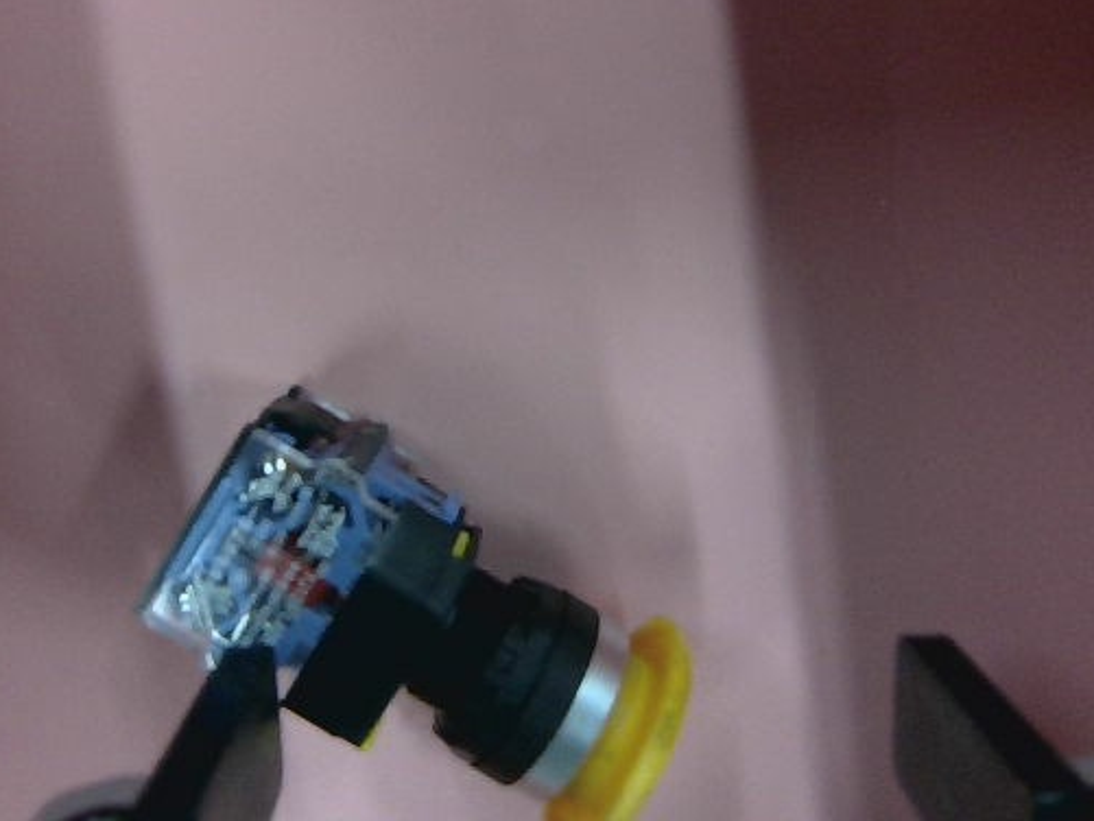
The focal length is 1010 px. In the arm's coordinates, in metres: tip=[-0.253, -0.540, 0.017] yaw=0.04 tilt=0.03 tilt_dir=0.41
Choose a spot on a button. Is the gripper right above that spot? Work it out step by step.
Button: at (422, 614)
Spot straight below the gripper: (579, 664)
Gap right in the image: about -0.023 m
Gap up in the image: about 0.015 m
Image right, in the arm's axes = (cos(yaw), sin(yaw)) = (cos(0.04), sin(0.04)) = (0.999, 0.040)
Image up, in the arm's axes = (-sin(yaw), cos(yaw)) = (-0.040, 0.999)
Move = gap right * image right + gap up * image up = -0.023 * (0.999, 0.040) + 0.015 * (-0.040, 0.999) = (-0.024, 0.014) m
Target = tip + move = (-0.253, -0.540) + (-0.024, 0.014) = (-0.277, -0.526) m
Distance to move = sqrt((-0.024)^2 + 0.014^2) = 0.028 m
Lined up (within 0.02 m)? 0.028 >= 0.02, so no
